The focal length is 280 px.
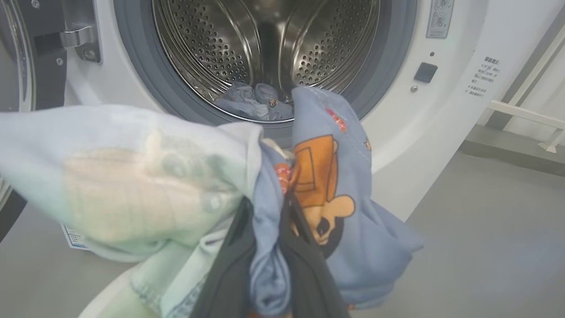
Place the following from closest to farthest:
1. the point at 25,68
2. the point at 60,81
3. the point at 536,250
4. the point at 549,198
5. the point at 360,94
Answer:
the point at 25,68 → the point at 60,81 → the point at 360,94 → the point at 536,250 → the point at 549,198

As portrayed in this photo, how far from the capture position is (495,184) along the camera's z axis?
44.00 inches

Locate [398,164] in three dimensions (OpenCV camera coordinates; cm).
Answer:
(16.1, 0.9, 39.3)

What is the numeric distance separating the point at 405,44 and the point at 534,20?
133 millimetres

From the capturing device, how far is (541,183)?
1.227 metres

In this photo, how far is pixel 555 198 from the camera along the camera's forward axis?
3.758 ft

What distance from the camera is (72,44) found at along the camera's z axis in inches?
10.46

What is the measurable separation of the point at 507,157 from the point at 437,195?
2.137 feet

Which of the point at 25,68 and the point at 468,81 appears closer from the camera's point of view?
the point at 25,68

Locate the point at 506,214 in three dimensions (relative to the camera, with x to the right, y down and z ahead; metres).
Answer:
(0.778, 0.194, 0.968)

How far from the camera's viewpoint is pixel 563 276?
2.537 feet

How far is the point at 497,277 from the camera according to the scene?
2.357 ft

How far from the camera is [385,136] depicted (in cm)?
38.2

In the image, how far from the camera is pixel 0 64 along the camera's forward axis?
175mm

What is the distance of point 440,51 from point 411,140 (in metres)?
0.115

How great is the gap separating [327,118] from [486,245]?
0.948 m

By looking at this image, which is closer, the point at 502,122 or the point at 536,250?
the point at 536,250

